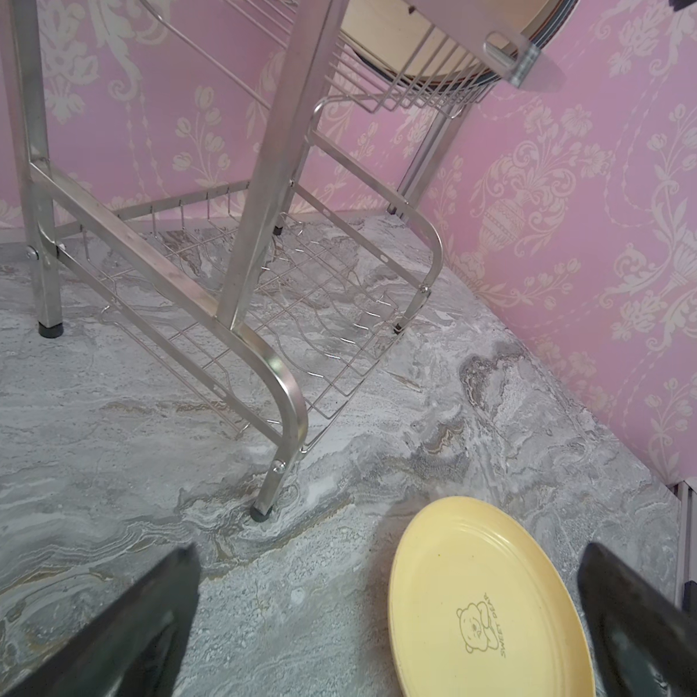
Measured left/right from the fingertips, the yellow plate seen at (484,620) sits 9cm right.
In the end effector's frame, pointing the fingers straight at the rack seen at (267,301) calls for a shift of 14cm left and 9cm down.
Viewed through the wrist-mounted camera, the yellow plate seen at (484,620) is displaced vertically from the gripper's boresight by 28cm down.
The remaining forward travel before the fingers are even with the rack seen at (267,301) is 39cm.
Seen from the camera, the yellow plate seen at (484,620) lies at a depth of 35cm.
